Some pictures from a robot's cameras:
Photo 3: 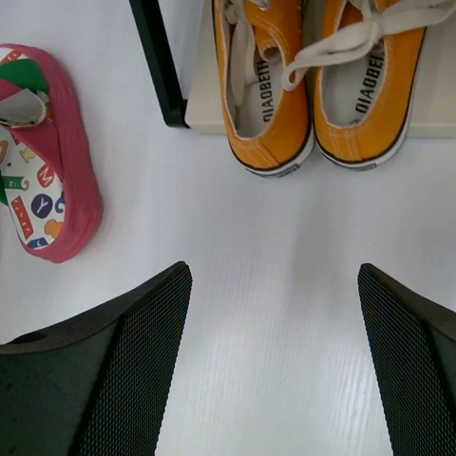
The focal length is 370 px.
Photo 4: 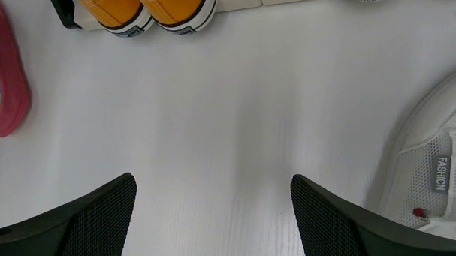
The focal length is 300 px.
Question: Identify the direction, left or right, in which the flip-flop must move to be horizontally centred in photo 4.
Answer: right

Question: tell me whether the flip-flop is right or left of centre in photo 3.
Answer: left

